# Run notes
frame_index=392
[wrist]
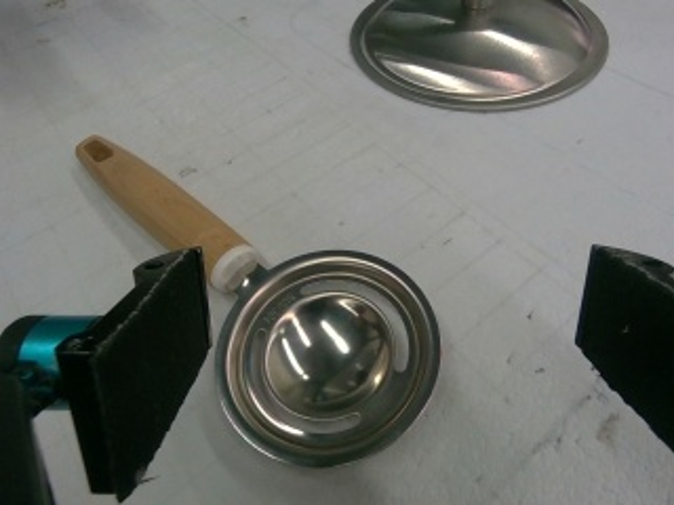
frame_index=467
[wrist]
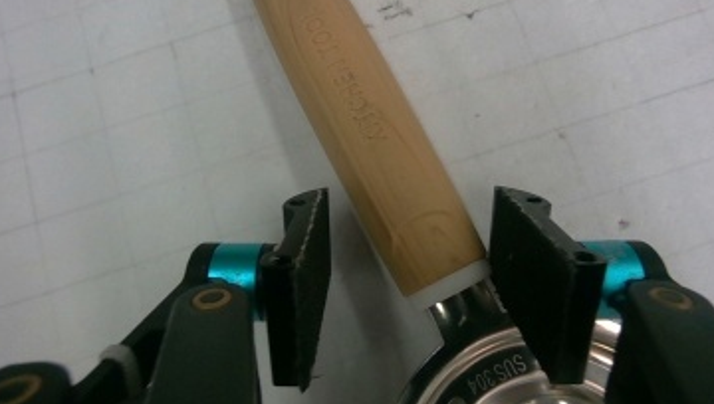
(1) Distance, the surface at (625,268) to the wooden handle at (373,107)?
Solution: approximately 6 cm
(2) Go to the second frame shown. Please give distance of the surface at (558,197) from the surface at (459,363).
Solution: approximately 5 cm
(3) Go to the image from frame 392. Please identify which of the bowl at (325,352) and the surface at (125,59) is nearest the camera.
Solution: the bowl at (325,352)
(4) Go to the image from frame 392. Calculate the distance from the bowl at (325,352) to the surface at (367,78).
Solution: approximately 17 cm
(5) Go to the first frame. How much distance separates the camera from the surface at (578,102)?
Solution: approximately 23 cm
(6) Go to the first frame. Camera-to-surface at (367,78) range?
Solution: approximately 25 cm
